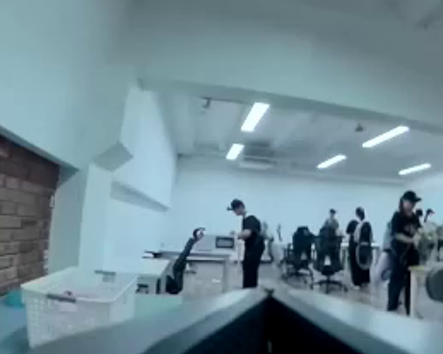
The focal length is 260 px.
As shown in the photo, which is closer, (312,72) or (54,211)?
(54,211)

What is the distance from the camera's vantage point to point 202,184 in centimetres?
521.1

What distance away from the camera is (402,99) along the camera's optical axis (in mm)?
1989

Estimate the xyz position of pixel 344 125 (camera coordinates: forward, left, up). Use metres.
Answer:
(4.014, -2.090, 0.880)

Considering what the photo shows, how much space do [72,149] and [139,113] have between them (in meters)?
0.693

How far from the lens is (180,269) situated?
3128mm

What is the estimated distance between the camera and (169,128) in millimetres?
4692

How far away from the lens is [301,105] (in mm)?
1968

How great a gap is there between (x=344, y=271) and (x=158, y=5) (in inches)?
187.56

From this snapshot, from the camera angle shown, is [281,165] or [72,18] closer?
[72,18]

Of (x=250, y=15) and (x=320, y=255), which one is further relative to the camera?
(x=320, y=255)

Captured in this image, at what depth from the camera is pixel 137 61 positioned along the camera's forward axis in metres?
1.762

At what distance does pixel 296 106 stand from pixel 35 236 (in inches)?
78.78

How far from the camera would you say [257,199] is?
5.150m

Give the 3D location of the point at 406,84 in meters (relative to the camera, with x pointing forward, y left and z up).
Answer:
(2.024, -1.780, 0.905)

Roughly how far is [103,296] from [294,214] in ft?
15.117

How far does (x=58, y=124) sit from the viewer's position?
119.2 centimetres
